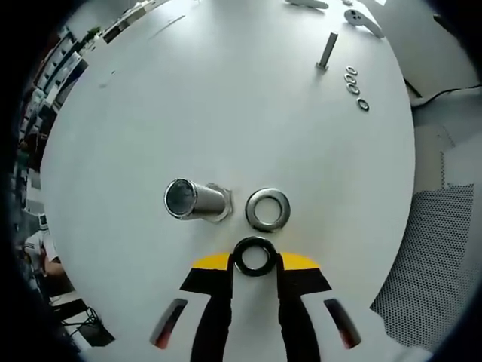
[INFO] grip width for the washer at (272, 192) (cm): 3.7
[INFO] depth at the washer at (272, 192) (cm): 13.1
